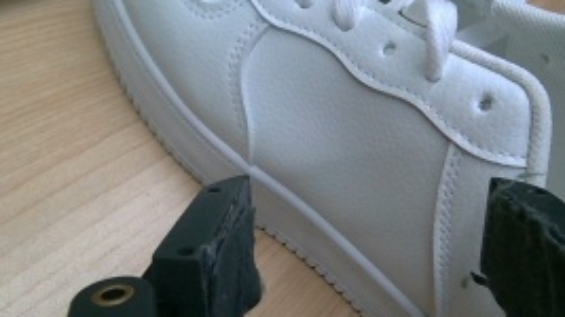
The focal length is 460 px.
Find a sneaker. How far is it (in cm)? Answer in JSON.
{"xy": [331, 72], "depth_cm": 13.7}
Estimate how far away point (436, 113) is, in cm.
12.2
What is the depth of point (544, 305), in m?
0.079
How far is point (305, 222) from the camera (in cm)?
16.2
